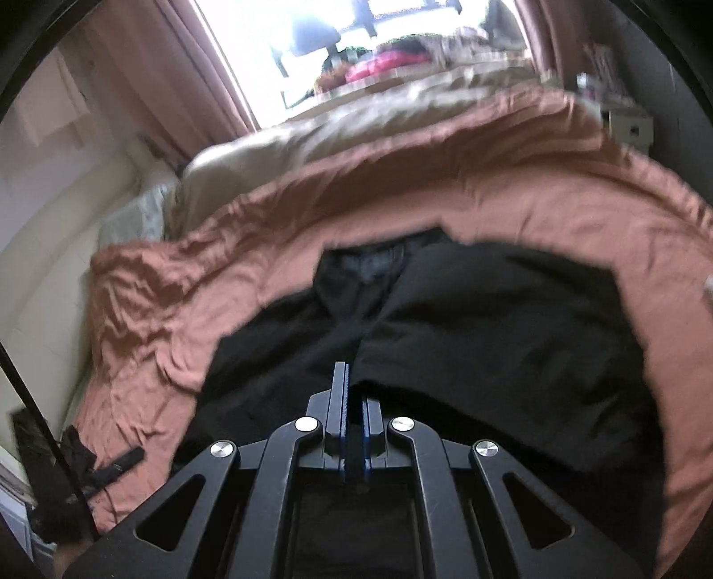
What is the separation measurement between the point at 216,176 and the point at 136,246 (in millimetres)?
353

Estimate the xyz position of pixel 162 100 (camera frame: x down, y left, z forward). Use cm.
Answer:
(-103.2, 94.7, 87.5)

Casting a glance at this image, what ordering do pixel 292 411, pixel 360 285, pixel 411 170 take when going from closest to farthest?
pixel 292 411 < pixel 360 285 < pixel 411 170

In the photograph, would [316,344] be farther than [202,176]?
No

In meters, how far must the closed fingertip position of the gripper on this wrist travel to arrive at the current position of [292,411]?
0.124

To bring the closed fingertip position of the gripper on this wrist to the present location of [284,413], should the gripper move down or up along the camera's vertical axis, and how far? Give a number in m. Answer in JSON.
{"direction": "down", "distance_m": 0.062}

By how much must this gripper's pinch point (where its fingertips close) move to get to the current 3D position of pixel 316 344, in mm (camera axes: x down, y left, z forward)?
(6, 35, 155)

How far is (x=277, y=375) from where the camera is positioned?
271mm

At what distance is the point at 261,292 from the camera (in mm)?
459

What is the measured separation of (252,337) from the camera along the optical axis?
33.9cm

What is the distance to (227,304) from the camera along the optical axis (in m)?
0.485

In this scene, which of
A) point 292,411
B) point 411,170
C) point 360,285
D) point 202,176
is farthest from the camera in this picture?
point 202,176

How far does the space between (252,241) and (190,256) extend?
0.764 ft

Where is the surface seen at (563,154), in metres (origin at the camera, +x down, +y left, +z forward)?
(-0.269, -0.388, 0.332)

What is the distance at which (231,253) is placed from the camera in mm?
599

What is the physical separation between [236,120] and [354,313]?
4.101 feet

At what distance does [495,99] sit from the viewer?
47.0 cm

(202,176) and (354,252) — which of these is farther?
(202,176)

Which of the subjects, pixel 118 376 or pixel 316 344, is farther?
pixel 118 376

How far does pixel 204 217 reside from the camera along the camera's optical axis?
772 mm

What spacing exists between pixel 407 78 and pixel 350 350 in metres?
1.303

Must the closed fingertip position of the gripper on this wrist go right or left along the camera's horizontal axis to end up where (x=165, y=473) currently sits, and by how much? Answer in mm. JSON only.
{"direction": "left", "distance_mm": 257}

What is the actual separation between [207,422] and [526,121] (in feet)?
2.306

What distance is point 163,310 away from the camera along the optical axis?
59.7 cm

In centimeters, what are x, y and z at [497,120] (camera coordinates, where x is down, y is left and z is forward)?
(-35.8, -28.9, 39.5)

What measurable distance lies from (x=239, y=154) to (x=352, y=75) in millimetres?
899

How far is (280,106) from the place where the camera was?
1.459 metres
